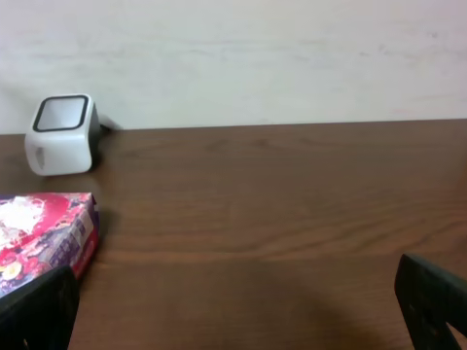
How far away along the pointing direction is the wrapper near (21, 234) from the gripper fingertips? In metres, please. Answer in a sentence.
Along where the gripper points, the separation between its tips and the wrapper near (21, 234) is 0.153 m.
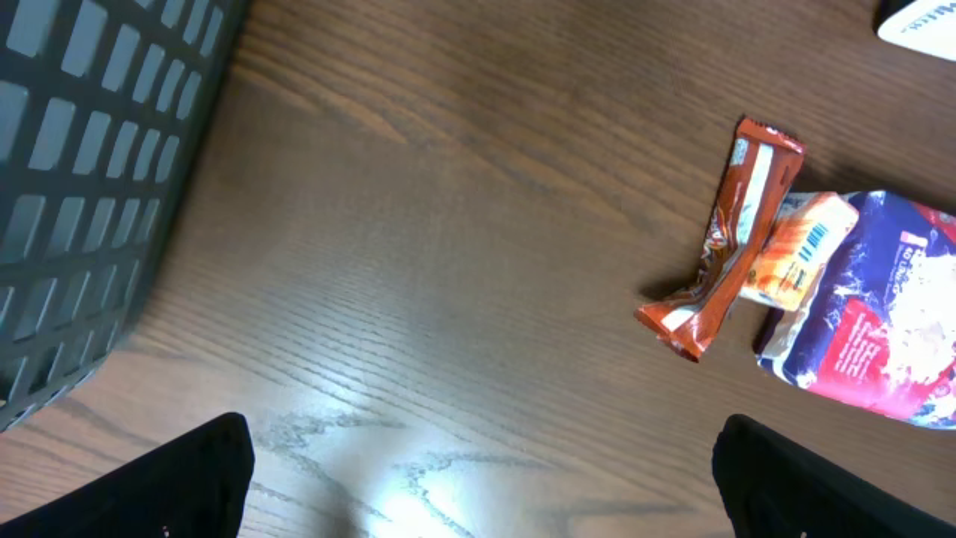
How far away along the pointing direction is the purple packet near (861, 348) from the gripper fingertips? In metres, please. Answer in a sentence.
Along where the gripper points, the separation between its tips and the purple packet near (861, 348) is 0.176 m.
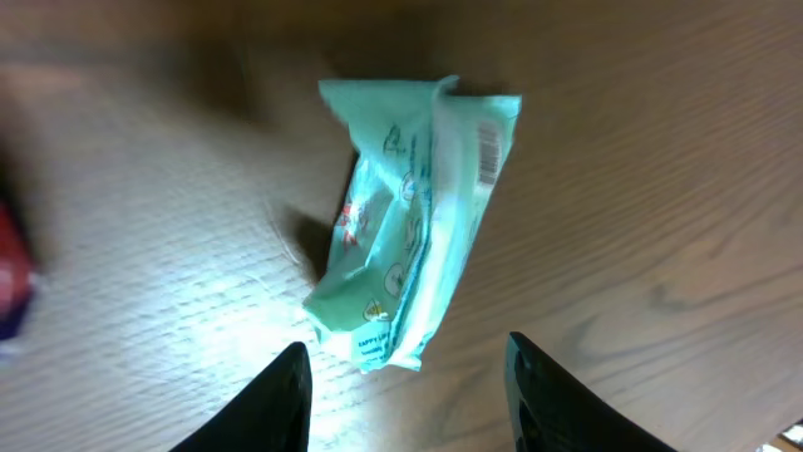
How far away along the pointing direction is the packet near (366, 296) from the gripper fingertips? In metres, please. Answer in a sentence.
Along where the gripper points, the separation between its tips and the packet near (366, 296) is 0.047 m.
